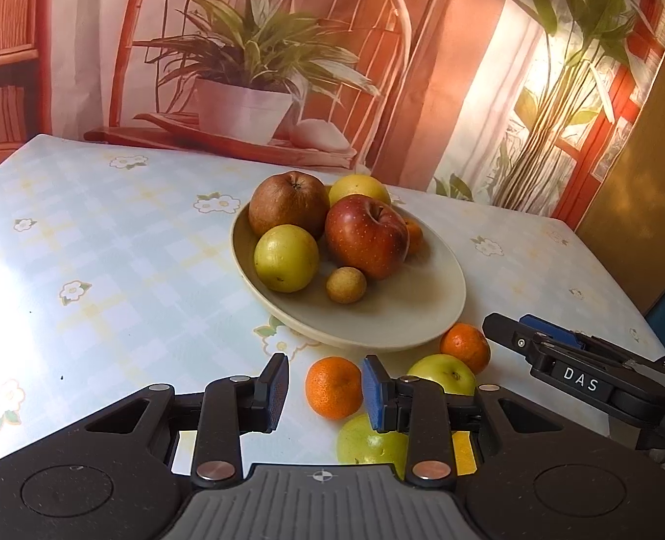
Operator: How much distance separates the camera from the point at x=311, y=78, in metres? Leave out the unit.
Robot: 0.449
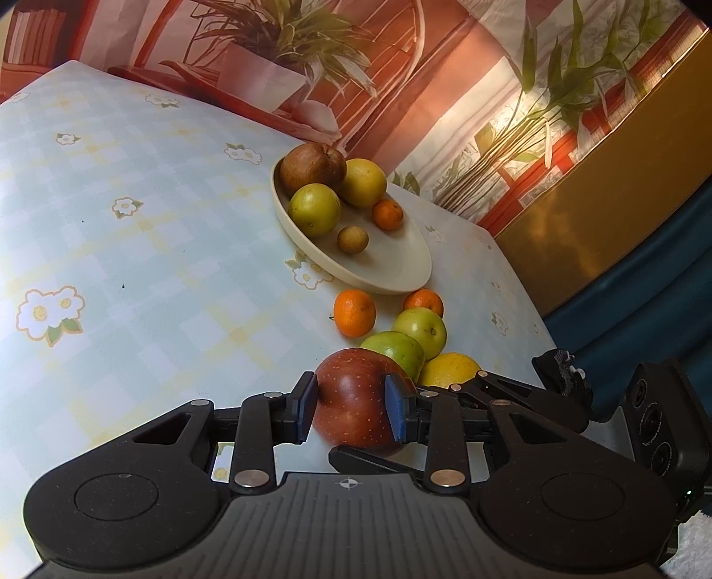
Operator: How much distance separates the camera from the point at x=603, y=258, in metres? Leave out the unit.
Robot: 0.747
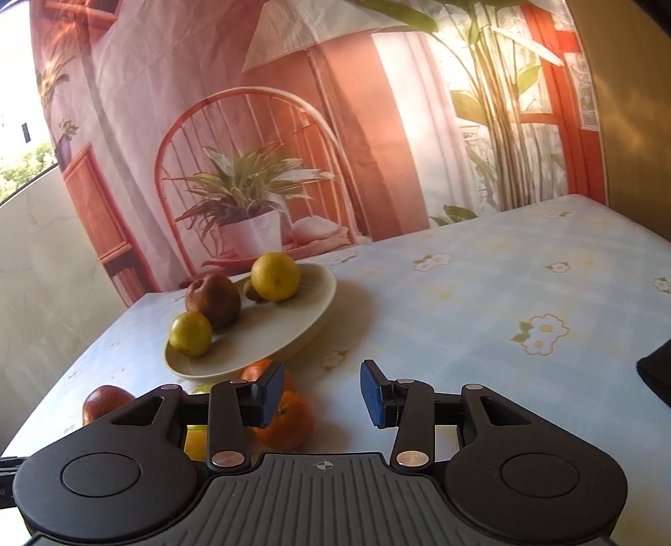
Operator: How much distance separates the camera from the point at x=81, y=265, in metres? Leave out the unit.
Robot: 0.834
